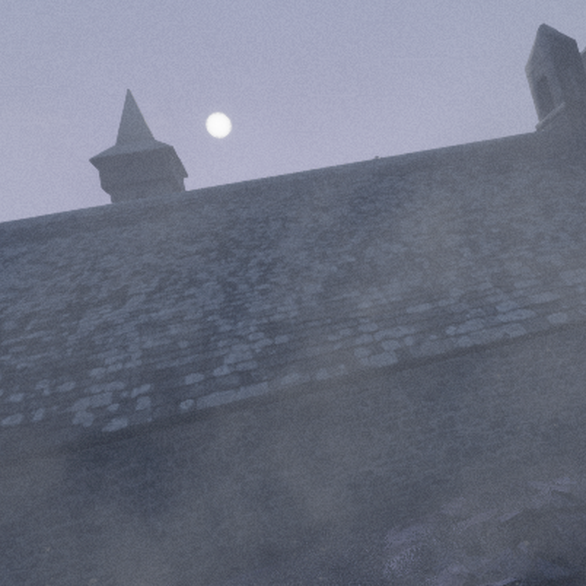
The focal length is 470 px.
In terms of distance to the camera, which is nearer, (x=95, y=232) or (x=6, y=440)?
(x=6, y=440)

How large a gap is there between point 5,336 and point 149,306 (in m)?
3.07

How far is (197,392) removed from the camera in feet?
29.2

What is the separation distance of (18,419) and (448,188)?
11.8 metres

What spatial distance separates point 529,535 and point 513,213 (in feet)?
28.2

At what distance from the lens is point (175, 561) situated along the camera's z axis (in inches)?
335

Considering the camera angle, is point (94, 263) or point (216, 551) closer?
point (216, 551)

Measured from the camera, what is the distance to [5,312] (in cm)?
1191

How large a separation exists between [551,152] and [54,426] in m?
15.7

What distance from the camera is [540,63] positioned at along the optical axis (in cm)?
1610

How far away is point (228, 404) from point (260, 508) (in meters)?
1.92

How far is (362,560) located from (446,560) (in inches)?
56.4

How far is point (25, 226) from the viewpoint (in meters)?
15.4

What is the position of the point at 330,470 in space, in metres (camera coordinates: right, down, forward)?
(0.73, 3.21, 8.65)

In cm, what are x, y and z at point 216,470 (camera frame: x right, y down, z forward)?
(-128, 310, 864)

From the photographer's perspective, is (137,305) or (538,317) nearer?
(538,317)

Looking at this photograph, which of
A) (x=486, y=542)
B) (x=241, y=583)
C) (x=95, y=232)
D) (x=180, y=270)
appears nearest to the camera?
(x=486, y=542)

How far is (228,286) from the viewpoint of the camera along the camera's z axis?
1126 cm

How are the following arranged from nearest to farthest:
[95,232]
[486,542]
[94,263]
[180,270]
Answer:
[486,542], [180,270], [94,263], [95,232]

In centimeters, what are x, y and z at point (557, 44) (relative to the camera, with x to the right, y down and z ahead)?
(966, -908, 1550)

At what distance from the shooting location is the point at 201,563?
851 centimetres

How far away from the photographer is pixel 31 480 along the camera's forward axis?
8.61 m

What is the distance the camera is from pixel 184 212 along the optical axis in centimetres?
1496
